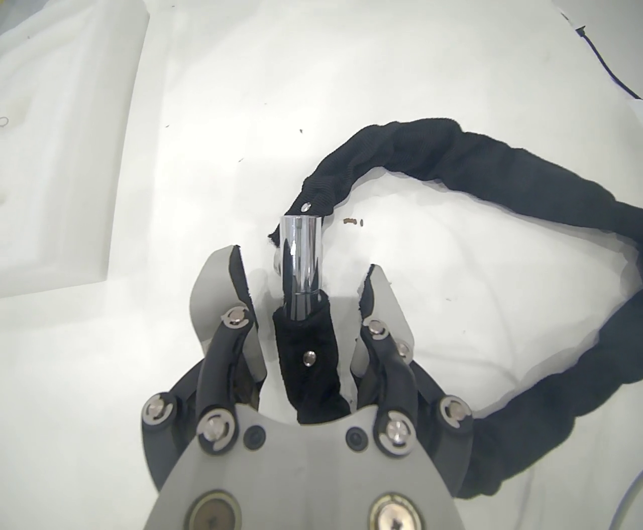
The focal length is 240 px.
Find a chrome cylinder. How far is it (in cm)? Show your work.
Position in the image: (300, 232)
Endpoints: (300, 215), (300, 320)
Size in pixels = 320 − 215 = 105 px
Actual size ≈ 4.8 cm
Distance = focal length × actual size ÷ size in pixels = 240 × 4.8 ÷ 105 = 11.0 cm
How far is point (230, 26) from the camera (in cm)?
20.5
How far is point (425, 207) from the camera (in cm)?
13.9
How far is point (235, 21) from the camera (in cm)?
20.6
